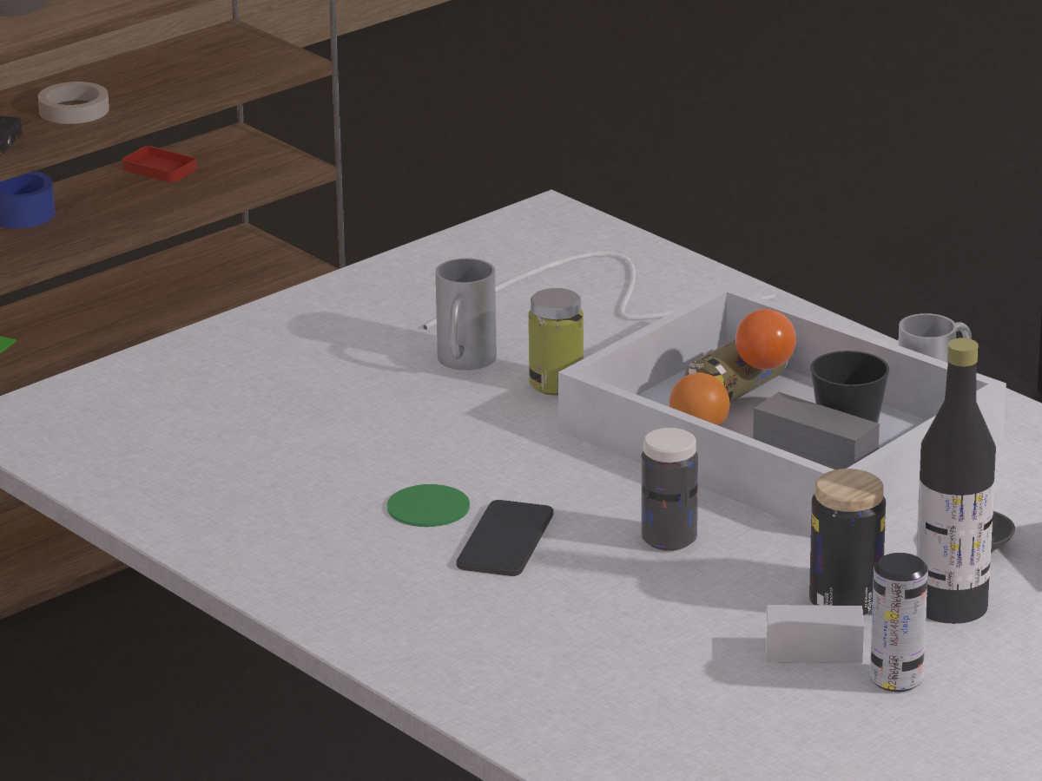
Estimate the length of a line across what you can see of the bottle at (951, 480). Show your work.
Real span ≈ 7.4 cm
Opposite edges: (920, 479), (993, 482)
Span in the image = sqrt((993 - 920)^2 + (482 - 479)^2) = 73 px
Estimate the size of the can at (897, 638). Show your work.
Real span ≈ 14.1 cm
Opposite edges: (895, 691), (901, 553)
Span in the image = sqrt((901 - 895)^2 + (691 - 553)^2) = 138 px
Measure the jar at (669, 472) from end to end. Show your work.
Real span ≈ 13.1 cm
Opposite edges: (669, 428), (669, 550)
Span in the image = 550 - 428 = 122 px
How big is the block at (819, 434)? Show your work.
Real span ≈ 14.2 cm
Opposite edges: (754, 414), (874, 451)
Span in the image = sqrt((874 - 754)^2 + (451 - 414)^2) = 126 px
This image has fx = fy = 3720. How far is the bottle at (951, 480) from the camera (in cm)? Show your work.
Depth = focal length * real span / span in the image = 3720 * 7.4 / 73 = 377.1 cm
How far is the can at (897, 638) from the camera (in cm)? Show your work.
Depth = focal length * real span / span in the image = 3720 * 14.1 / 138 = 380.1 cm
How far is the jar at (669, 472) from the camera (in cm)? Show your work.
Depth = focal length * real span / span in the image = 3720 * 13.1 / 122 = 399.4 cm
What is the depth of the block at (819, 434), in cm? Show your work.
Depth = focal length * real span / span in the image = 3720 * 14.2 / 126 = 419.2 cm
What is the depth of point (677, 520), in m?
3.941
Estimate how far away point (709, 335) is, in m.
4.360
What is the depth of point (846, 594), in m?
3.814
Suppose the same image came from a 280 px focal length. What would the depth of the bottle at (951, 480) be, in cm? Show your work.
Depth = focal length * real span / span in the image = 280 * 7.4 / 73 = 28.4 cm
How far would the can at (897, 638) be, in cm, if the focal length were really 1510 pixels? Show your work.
Depth = focal length * real span / span in the image = 1510 * 14.1 / 138 = 154.3 cm
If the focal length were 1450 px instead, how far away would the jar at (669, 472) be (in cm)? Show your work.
Depth = focal length * real span / span in the image = 1450 * 13.1 / 122 = 155.7 cm
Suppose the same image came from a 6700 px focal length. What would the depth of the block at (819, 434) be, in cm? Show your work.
Depth = focal length * real span / span in the image = 6700 * 14.2 / 126 = 755.1 cm
